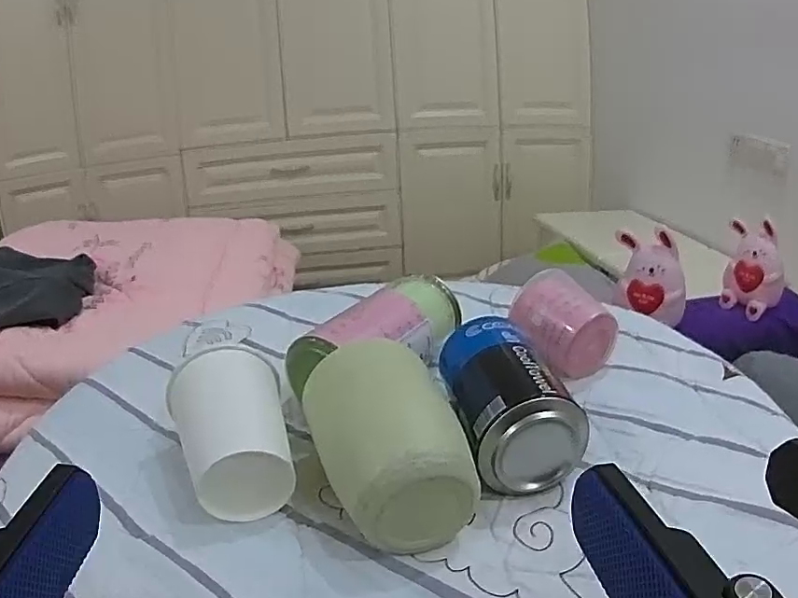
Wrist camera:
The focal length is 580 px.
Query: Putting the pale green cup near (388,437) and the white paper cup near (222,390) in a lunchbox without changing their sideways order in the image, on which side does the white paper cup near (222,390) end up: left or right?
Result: Left.
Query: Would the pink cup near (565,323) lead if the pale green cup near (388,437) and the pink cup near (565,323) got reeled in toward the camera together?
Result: No.
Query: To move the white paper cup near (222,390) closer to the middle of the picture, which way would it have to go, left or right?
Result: Right.
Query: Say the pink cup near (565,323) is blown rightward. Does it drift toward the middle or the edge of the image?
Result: The edge.
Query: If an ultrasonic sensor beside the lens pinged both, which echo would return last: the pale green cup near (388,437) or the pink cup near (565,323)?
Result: The pink cup.
